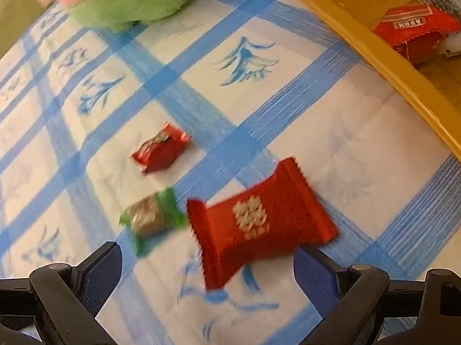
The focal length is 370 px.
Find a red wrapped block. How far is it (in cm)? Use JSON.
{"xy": [416, 27], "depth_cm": 16.0}
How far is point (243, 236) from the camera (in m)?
0.166
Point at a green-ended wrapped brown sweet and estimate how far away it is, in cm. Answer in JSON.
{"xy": [152, 217], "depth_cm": 21.5}
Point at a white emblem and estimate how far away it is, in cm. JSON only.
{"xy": [257, 222], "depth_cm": 16.8}
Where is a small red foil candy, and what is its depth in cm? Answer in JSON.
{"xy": [162, 149], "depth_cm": 24.3}
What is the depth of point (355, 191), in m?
0.177
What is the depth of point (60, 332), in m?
0.062
